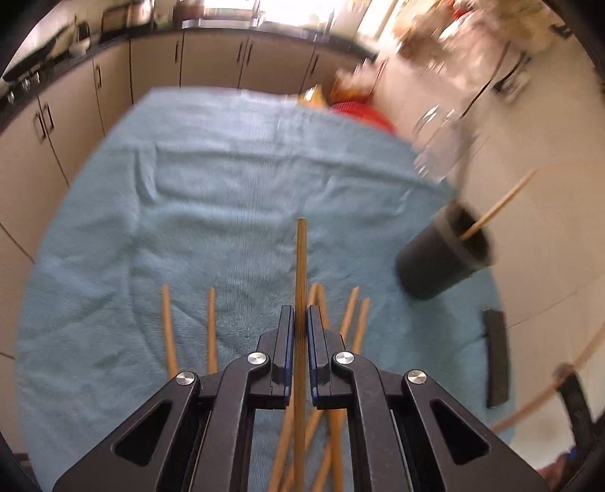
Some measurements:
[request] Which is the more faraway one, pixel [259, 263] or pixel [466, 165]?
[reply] pixel [466, 165]
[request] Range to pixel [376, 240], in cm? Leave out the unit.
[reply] 28.1
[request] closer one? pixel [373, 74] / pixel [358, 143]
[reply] pixel [358, 143]
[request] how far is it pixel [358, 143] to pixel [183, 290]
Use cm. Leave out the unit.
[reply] 38.7
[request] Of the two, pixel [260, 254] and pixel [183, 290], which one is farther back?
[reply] pixel [260, 254]
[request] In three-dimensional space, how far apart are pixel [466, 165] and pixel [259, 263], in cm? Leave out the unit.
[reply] 65.2
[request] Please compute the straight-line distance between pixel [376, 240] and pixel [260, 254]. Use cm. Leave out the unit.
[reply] 14.7
